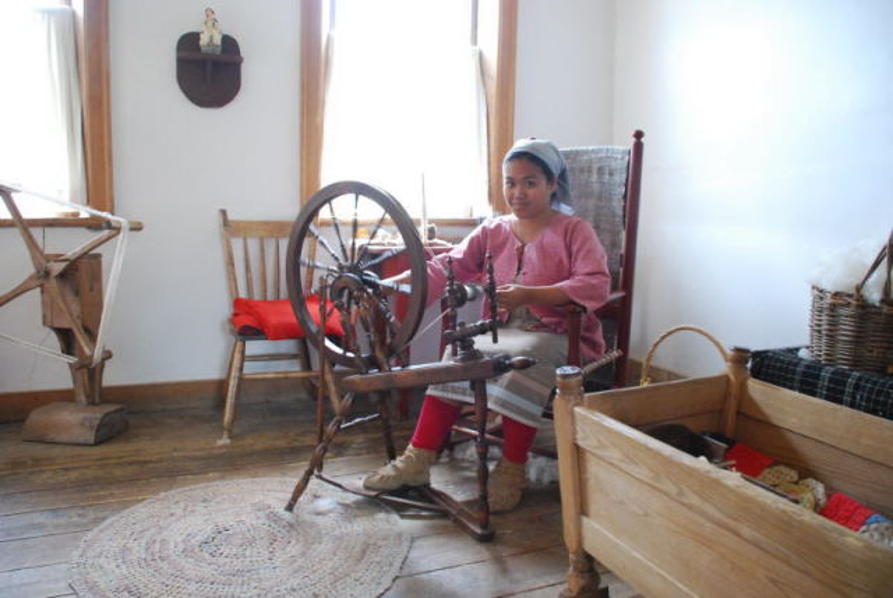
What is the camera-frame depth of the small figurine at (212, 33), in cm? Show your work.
Opposite edges: (211, 8), (208, 53)
Actual size across the line of sight ≈ 17.9 cm
Size in pixels = √((211 - 208)² + (53 - 8)²) = 45 px
Focal length ≈ 670 px
Distance from the camera = focal length × actual size / size in pixels = 670 × 17.9 / 45 = 266.5 cm
